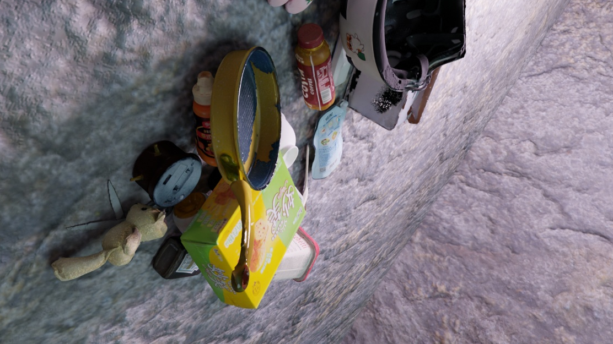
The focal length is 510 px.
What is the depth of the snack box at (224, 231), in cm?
79.7
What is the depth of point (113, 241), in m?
0.64
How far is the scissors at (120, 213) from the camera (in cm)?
71.6
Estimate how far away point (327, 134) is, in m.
1.06
